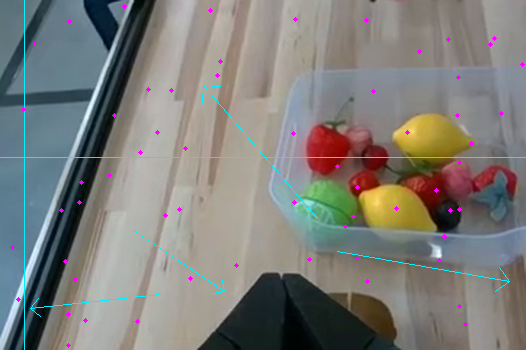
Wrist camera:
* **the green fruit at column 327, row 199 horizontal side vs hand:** Right.
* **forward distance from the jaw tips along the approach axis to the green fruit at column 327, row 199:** 27.9 centimetres.
